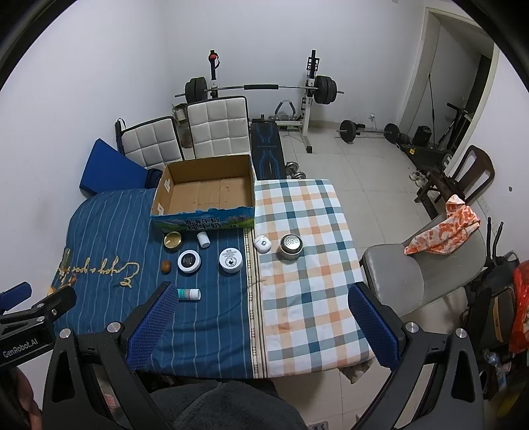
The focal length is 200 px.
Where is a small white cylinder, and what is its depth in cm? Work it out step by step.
Location: (230, 259)
Edge pixels: (231, 247), (231, 273)
Apparent size = 273 − 247 = 26 px
Actual size ≈ 7.4 cm
Distance = focal length × actual size / apparent size = 200 × 7.4 / 26 = 56.9 cm
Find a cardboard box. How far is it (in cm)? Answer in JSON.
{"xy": [199, 194], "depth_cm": 73.6}
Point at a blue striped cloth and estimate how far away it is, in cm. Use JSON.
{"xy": [204, 341], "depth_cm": 45.6}
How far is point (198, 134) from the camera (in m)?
1.208
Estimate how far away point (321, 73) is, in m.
1.739
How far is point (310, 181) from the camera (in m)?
0.785
